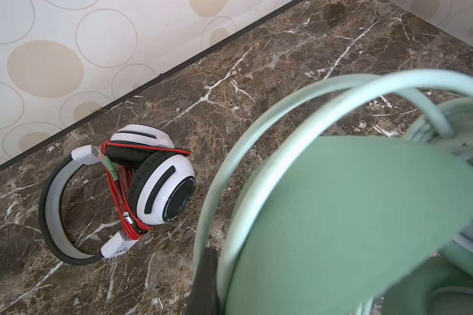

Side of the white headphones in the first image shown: left.
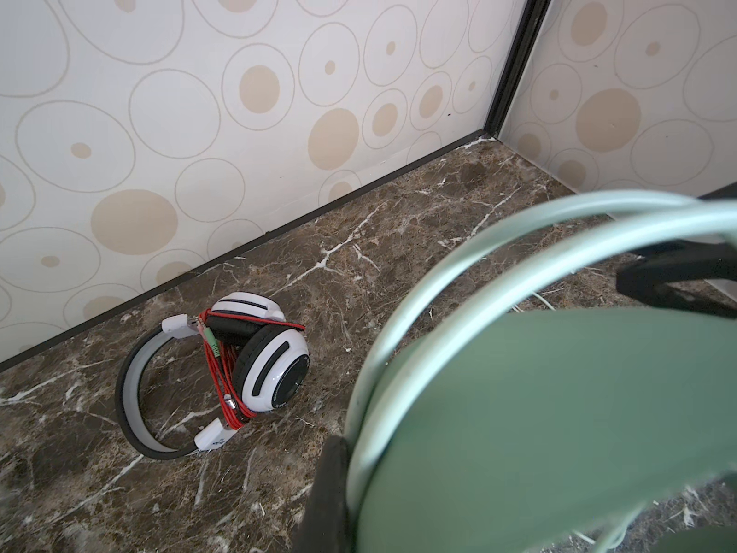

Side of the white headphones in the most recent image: left.
